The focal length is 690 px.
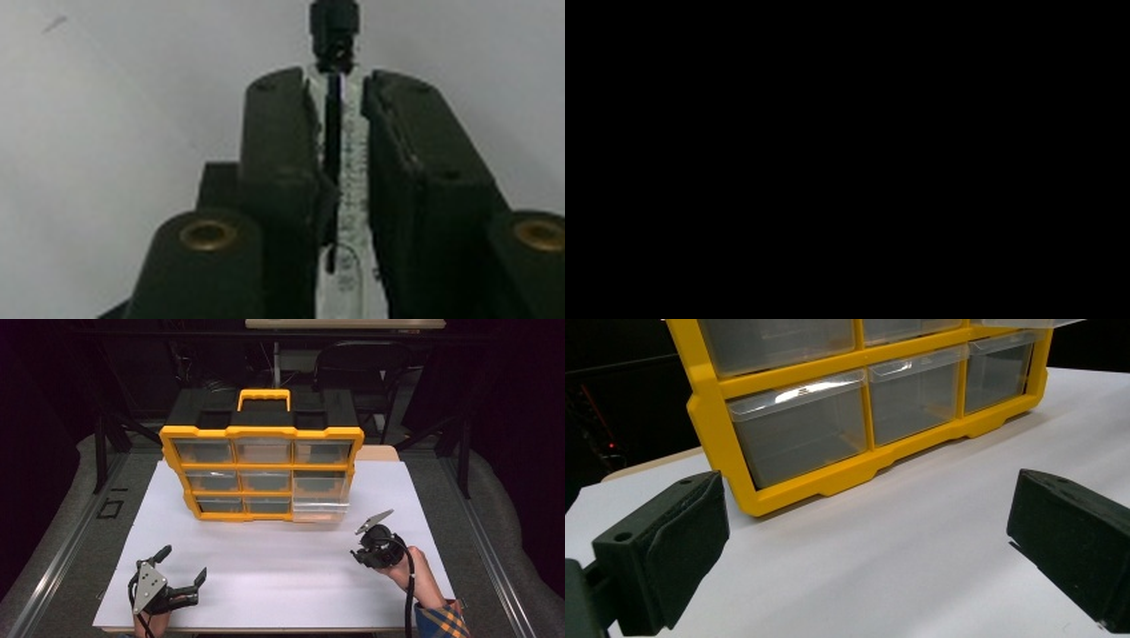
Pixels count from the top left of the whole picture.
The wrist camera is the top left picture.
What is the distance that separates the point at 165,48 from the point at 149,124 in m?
0.018

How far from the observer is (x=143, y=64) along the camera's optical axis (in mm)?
157

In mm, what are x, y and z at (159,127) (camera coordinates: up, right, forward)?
(7, -28, 156)

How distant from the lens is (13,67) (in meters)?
0.156

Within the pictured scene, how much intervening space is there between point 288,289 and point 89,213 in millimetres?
87

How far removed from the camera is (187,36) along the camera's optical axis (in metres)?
0.157

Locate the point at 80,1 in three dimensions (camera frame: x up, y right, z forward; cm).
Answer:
(3.7, -4.7, 15.7)

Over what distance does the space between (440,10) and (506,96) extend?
0.082 ft

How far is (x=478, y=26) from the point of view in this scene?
0.158 m

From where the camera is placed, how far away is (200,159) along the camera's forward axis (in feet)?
0.512

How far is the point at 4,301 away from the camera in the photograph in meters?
0.154

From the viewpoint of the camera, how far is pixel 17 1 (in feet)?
0.515

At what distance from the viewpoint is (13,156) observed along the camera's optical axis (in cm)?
15.5

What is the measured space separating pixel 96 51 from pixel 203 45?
2.5cm

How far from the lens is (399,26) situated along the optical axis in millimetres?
158

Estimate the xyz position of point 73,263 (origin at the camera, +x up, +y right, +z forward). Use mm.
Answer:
(-23, -46, 155)

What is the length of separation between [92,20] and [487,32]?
9.2 centimetres

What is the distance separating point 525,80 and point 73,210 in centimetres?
10.7
